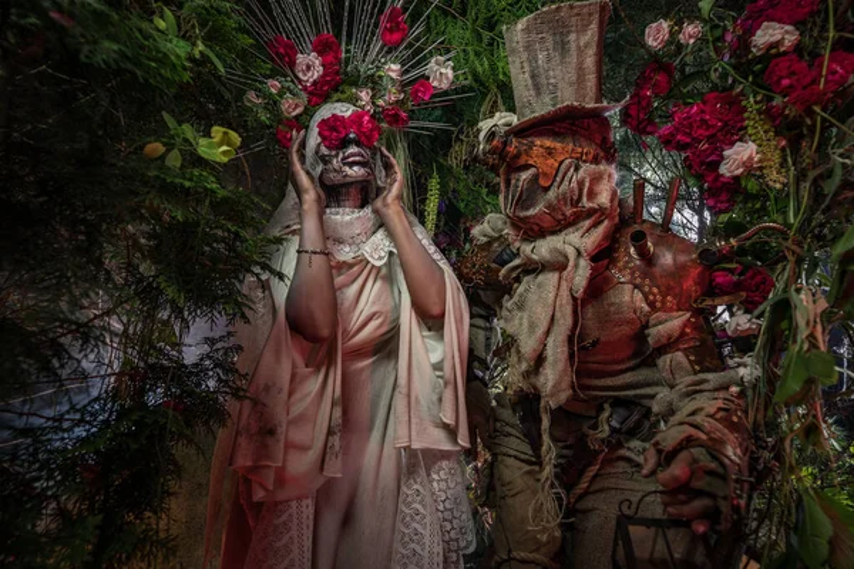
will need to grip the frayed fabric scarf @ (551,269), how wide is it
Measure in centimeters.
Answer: 29.0cm
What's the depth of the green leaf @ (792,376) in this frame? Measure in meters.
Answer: 2.027m
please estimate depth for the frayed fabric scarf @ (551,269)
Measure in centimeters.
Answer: 252.5cm
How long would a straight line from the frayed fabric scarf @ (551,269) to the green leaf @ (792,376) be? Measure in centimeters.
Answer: 68.9cm
